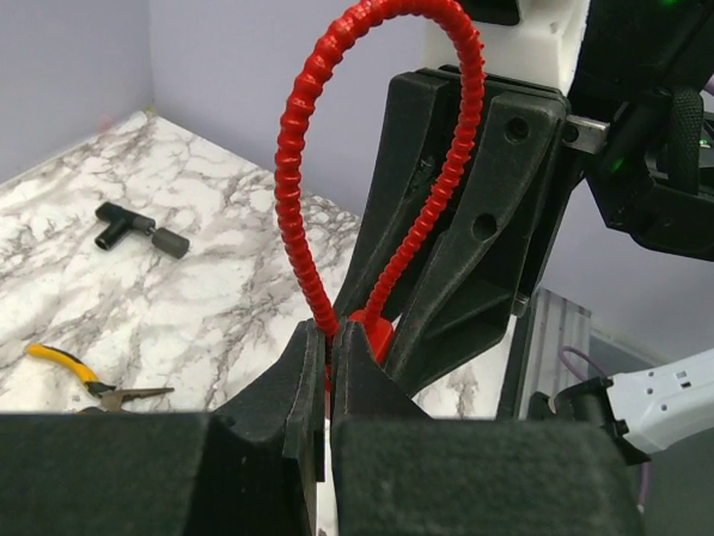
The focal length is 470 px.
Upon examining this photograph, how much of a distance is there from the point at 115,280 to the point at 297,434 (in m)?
0.579

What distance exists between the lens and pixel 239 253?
0.650 metres

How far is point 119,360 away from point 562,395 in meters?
0.473

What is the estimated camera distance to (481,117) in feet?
0.531

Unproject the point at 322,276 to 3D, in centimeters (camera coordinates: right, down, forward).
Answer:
(-4.9, 1.3, 66.1)

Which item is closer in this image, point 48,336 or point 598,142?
point 598,142

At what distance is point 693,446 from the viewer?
0.626 meters

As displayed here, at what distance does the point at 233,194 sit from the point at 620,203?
23.18 inches

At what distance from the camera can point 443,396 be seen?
584mm

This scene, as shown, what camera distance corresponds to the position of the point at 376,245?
17.8cm

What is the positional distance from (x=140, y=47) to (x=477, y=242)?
2.564 ft

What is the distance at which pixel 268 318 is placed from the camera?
589 millimetres

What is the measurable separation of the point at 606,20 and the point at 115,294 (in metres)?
0.546

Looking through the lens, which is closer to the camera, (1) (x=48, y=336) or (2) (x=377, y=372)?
(2) (x=377, y=372)

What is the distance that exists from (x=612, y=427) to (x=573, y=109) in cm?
32.9

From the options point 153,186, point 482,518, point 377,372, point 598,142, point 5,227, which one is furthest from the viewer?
point 153,186

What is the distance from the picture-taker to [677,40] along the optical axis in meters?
0.195

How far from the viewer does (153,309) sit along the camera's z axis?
55.3 centimetres

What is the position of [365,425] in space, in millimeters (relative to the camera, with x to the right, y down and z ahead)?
(1, 11, 34)

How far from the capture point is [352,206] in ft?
2.624

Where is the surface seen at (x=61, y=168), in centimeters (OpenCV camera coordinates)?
(-42.3, -14.3, 66.5)

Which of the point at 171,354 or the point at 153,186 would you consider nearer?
the point at 171,354

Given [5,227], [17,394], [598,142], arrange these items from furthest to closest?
[5,227] > [17,394] > [598,142]
